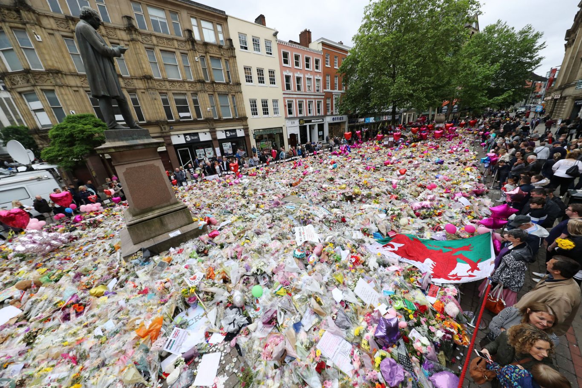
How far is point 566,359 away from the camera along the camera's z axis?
2420 millimetres

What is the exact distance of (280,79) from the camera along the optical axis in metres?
21.6

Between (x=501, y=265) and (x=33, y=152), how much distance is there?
77.7ft

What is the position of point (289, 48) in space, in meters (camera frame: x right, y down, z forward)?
(-0.12, -16.11, 21.75)

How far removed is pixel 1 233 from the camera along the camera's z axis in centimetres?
780

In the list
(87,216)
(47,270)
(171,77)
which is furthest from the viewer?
(171,77)

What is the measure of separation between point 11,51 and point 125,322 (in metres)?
19.1

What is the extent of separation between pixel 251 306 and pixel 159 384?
1.39 m

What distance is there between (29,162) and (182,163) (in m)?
8.14

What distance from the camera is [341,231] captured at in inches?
193

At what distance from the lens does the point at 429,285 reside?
10.9 ft

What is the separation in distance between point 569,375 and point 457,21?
80.6ft

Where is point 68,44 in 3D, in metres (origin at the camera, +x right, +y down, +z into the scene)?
(-14.36, -9.65, 12.66)

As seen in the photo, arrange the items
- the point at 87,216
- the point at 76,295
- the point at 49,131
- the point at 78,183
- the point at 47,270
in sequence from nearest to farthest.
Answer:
the point at 76,295, the point at 47,270, the point at 87,216, the point at 49,131, the point at 78,183

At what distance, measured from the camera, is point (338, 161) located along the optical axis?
40.2 ft

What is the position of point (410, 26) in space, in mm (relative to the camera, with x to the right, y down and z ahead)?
(10096, -14095, 16516)

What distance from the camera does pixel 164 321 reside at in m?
3.13

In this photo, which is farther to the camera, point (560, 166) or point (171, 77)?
point (171, 77)

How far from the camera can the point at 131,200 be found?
4.44 m

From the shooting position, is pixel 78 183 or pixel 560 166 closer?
pixel 560 166

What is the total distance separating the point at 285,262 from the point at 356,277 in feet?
4.52

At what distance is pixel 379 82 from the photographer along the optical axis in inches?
706

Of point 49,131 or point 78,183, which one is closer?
point 49,131
